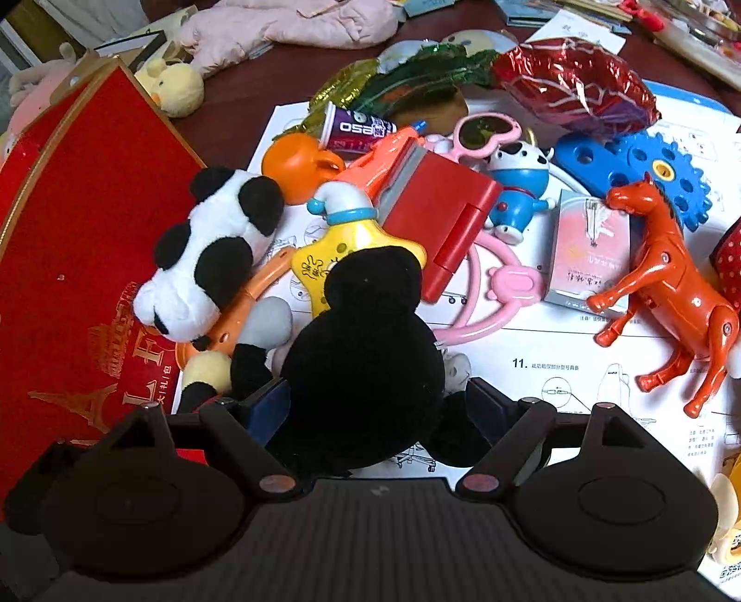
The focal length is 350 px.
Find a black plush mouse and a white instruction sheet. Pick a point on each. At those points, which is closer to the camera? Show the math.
Black plush mouse: pixel (371, 352), depth ≈ 16.6 cm
White instruction sheet: pixel (579, 371), depth ≈ 20.8 cm
Depths: 16.6 < 20.8
Closer: black plush mouse
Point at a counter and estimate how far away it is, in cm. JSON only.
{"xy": [241, 100], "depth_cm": 49.8}
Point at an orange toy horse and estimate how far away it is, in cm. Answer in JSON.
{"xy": [667, 287], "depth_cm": 16.7}
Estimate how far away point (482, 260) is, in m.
0.257
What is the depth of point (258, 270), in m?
0.300
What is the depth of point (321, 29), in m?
0.504
